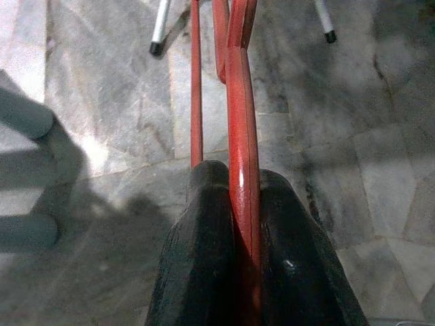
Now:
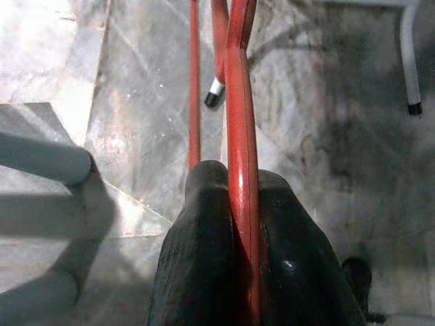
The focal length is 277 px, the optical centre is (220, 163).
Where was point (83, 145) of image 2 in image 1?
[42, 102]
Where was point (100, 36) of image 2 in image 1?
[43, 5]
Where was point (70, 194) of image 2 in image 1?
[36, 147]
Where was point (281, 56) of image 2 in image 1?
[213, 6]
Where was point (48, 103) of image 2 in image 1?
[2, 70]
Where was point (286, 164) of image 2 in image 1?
hidden
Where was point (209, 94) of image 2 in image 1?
[152, 43]
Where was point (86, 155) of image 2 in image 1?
[47, 111]
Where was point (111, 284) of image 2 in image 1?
[88, 219]
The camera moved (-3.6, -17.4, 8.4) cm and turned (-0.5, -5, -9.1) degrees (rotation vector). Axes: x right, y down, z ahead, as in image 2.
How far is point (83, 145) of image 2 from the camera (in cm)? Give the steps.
In image 1: (42, 102)
Lens distortion: small
Without the rotation = (42, 102) rotated by (0.5, 5, 9.1) degrees = (85, 78)
Shift in y = 78 - 145 = -67 px
Pixels from centre = 78 - 163 = -85 px
Depth = (focal length × move down - pixels from centre × move ahead) / shift = (277 × (-17.4) - (-85) × 8.4) / (-67) = (-4819.8 - (-714)) / (-67) = -4105.8 / (-67) = 61.3 cm
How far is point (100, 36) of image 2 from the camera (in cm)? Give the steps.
In image 1: (43, 5)
Lens distortion: small
Without the rotation = (43, 5) rotated by (0.5, 5, 9.1) degrees = (100, -14)
Shift in y = -14 - 36 = -50 px
Pixels from centre = -14 - 163 = -177 px
Depth = (focal length × move down - pixels from centre × move ahead) / shift = (277 × (-17.4) - (-177) × 8.4) / (-50) = (-4819.8 - (-1486.8)) / (-50) = -3333 / (-50) = 66.7 cm
